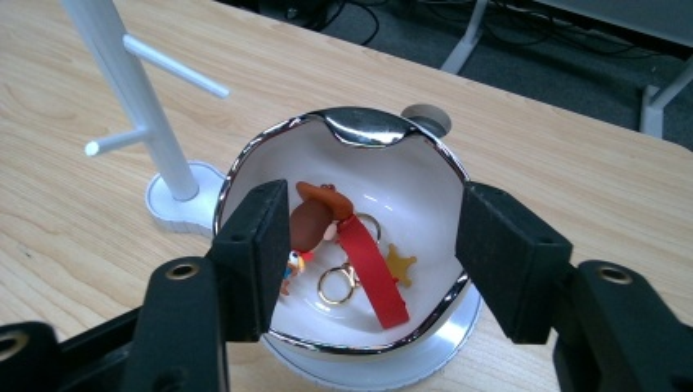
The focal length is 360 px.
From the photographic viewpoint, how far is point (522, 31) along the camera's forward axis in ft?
5.34

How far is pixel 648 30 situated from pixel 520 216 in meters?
1.64

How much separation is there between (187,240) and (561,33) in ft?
6.35

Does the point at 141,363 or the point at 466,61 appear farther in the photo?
the point at 466,61

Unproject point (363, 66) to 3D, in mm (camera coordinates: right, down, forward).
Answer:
(20, -143, 392)

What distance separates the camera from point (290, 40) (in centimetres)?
41.4

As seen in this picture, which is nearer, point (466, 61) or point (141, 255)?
point (141, 255)

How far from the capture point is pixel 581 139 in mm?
340

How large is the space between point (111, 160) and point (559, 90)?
1.57 meters

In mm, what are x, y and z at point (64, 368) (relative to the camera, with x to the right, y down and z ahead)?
(-47, 29, 59)

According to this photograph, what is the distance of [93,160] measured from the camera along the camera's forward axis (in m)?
0.30

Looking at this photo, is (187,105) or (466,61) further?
(466,61)

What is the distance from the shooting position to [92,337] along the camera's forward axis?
62mm

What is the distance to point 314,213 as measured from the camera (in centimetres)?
21.9

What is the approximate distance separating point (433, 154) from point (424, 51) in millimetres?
1463

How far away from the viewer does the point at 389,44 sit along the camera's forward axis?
151.1 centimetres

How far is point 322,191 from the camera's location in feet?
0.72

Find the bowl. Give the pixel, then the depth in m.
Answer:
[360,133], 0.170 m
